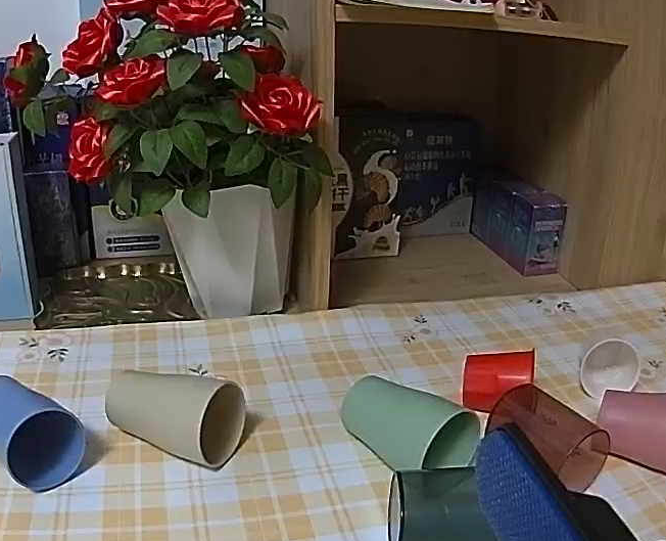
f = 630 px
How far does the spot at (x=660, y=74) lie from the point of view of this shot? The distance from the camera to the spot at (x=660, y=74) is 748 mm.
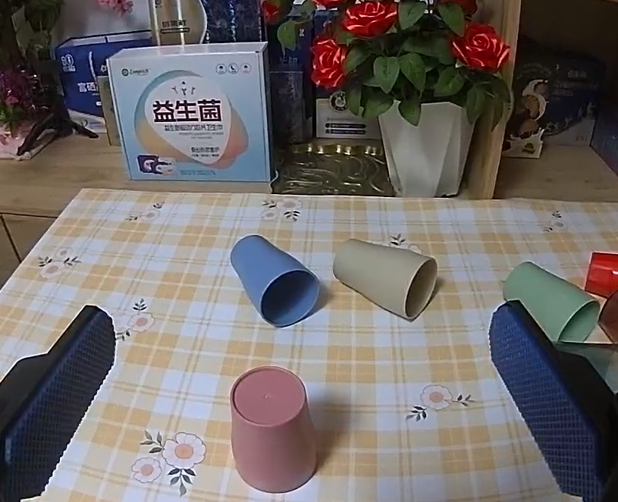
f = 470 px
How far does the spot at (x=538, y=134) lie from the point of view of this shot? The distance from the camera to the spot at (x=538, y=134) is 831 mm.
